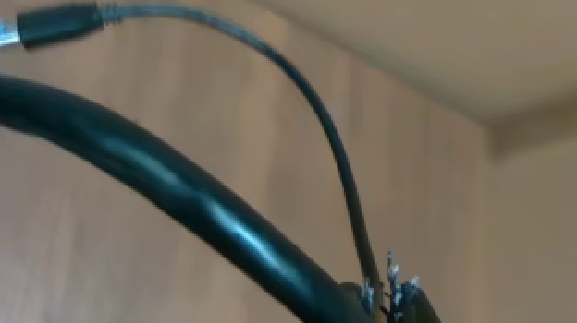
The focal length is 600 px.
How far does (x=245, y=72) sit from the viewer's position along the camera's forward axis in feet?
2.177

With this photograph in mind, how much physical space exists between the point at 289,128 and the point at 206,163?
0.368 feet

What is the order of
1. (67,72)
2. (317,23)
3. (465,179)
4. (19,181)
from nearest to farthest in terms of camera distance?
(19,181)
(67,72)
(317,23)
(465,179)

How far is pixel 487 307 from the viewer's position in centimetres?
79.4

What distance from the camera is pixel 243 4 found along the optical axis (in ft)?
2.240

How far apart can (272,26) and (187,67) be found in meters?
0.126

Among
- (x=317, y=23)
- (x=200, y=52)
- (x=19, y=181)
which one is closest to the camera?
(x=19, y=181)

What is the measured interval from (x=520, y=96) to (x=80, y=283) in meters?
0.605

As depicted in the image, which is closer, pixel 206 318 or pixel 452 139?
pixel 206 318

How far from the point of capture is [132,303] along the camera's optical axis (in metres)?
0.542

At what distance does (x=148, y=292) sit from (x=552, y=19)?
511 mm

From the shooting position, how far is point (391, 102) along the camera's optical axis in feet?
2.576

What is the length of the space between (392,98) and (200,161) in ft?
0.972

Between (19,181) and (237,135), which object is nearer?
(19,181)

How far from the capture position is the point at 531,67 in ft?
2.442

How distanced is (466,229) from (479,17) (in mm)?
301

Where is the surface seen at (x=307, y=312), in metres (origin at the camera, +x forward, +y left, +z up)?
(0.070, -0.002, -0.017)

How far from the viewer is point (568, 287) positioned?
0.724 meters

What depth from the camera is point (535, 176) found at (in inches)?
32.07

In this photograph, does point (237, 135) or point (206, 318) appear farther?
point (237, 135)

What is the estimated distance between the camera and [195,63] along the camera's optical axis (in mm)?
629

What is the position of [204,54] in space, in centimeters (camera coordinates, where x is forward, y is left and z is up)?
(63.8, 8.5, 11.2)

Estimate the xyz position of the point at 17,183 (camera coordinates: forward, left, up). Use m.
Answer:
(0.514, 0.209, -0.016)
